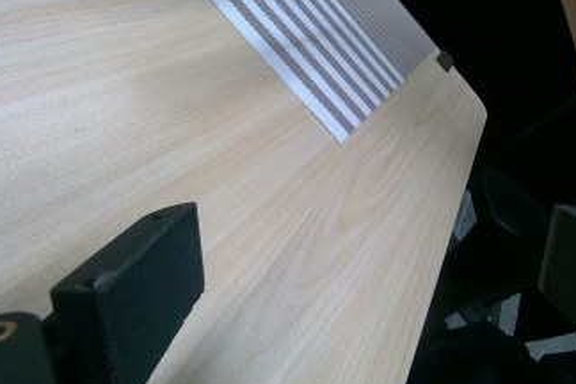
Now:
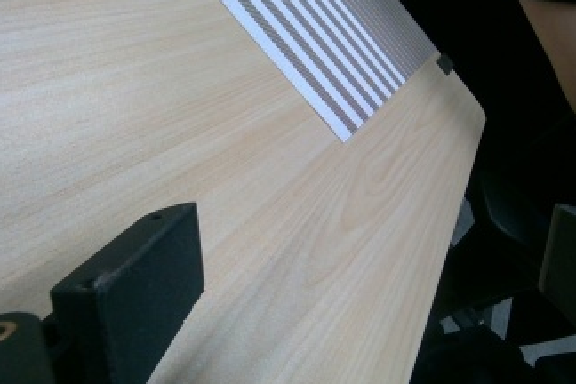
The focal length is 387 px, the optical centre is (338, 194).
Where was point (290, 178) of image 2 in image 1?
[287, 180]
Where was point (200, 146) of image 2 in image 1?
[196, 151]
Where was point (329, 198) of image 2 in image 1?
[326, 198]
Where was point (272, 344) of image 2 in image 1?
[269, 343]
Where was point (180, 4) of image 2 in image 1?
[176, 11]
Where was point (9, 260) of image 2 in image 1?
[11, 266]
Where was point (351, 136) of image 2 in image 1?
[348, 136]
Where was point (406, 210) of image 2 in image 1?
[404, 209]
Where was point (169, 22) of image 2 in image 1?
[165, 29]
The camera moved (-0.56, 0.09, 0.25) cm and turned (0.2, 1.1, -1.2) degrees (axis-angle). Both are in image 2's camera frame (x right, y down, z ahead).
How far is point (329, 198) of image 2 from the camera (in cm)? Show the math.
Same point in image 1: (326, 198)
Lens distortion: small
With the camera's turn undone = (326, 198) rotated by (-0.2, -1.1, 1.2) degrees = (318, 199)
Shift in x = 318 − 329 = -11 px
Pixels from centre = 318 − 338 = -20 px
Depth = (focal length × move right − pixels from centre × move ahead) ÷ shift = (387 × (-0.56) − (-20) × 0.25) ÷ (-11) = (-216.72 − (-5)) ÷ (-11) = -211.72 ÷ (-11) = 19.2 cm
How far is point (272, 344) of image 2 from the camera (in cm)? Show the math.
Same point in image 1: (269, 343)
Lens distortion: small
With the camera's turn undone = (269, 343) rotated by (-0.2, -1.1, 1.2) degrees = (258, 344)
Shift in x = 258 − 272 = -14 px
Pixels from centre = 258 − 338 = -80 px
Depth = (focal length × move right − pixels from centre × move ahead) ÷ shift = (387 × (-0.56) − (-80) × 0.25) ÷ (-14) = (-216.72 − (-20)) ÷ (-14) = -196.72 ÷ (-14) = 14.1 cm
